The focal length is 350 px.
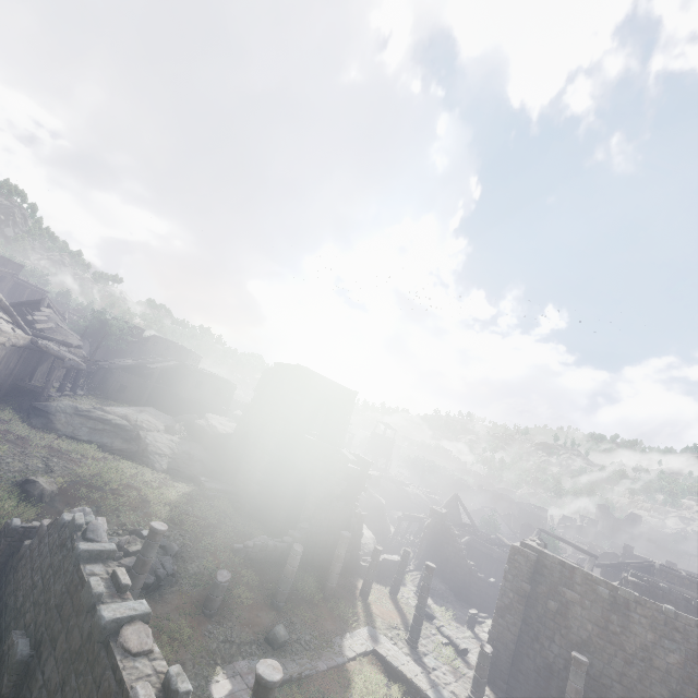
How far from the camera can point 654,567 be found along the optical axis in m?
39.8

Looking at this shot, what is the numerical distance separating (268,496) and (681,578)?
45.0 meters

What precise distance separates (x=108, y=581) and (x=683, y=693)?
21.5 m

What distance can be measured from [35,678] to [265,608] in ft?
33.3

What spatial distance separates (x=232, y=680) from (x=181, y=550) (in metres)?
6.18

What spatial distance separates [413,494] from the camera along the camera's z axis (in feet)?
179

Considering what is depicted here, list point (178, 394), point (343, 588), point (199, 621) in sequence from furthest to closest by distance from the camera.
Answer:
point (178, 394)
point (343, 588)
point (199, 621)

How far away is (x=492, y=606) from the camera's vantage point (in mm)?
26797

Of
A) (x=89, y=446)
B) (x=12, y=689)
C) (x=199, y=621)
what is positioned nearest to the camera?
(x=12, y=689)

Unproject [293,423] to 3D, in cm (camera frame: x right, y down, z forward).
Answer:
(-396, 536, 2506)

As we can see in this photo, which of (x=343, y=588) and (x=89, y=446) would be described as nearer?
(x=343, y=588)

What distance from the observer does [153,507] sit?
17578 mm

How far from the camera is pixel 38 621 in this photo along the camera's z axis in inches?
308

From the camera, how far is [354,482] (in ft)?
77.5

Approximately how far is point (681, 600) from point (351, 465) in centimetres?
2141

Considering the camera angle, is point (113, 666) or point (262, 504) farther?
point (262, 504)

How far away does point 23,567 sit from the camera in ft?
32.2

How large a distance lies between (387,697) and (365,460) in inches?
458

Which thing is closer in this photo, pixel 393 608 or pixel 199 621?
pixel 199 621

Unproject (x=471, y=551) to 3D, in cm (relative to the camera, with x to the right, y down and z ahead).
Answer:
(1212, 1998, 3447)

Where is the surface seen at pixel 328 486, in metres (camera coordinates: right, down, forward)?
(-1.20, 8.22, 20.80)

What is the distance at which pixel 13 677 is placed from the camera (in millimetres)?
7066

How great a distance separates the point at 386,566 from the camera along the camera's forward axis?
26.5m
